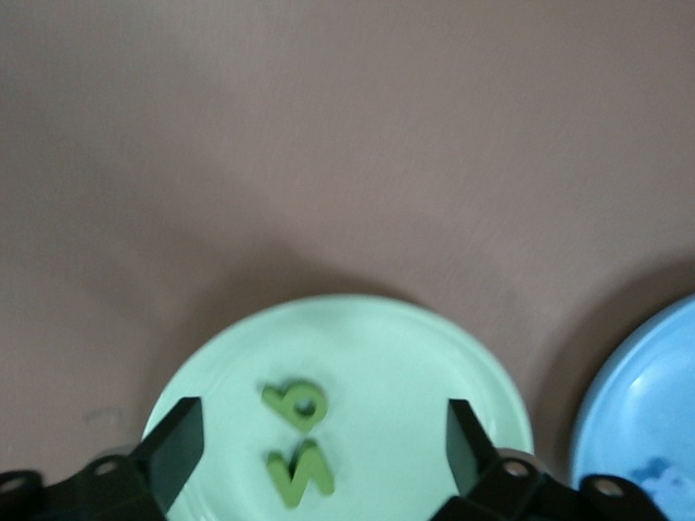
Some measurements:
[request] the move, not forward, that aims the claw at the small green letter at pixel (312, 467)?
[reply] left by 1.0 cm; down by 5.1 cm
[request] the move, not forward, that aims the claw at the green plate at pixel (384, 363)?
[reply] right by 2.8 cm; up by 0.5 cm
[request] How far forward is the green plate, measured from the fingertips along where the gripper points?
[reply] 6.0 cm
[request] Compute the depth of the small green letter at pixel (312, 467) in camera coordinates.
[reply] 22.4 cm
